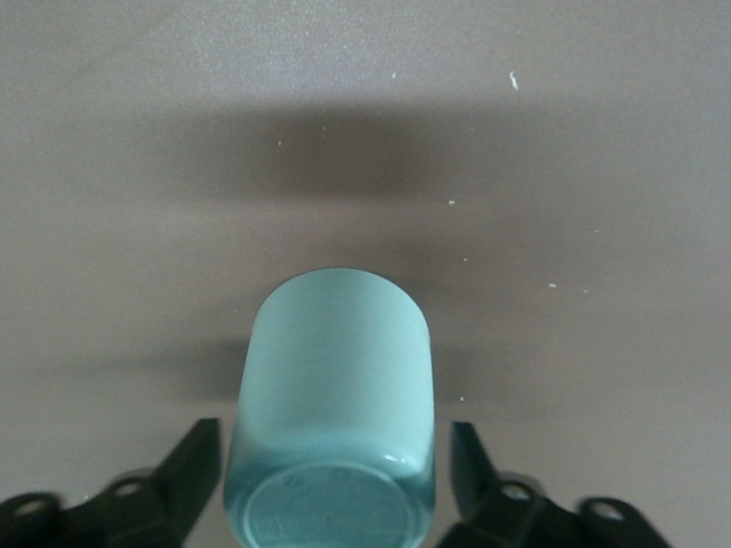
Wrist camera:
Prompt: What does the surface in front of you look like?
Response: It is a plain greyish surface with a few small white specks on it.

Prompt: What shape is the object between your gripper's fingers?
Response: It is roughly a cylinder with rounded edges at its base.

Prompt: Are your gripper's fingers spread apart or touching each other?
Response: They are spread apart, one on each side of the object.

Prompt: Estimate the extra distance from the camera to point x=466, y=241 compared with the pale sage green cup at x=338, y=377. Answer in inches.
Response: Approximately 1.7 inches

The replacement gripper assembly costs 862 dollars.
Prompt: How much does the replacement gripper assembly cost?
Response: 862 dollars

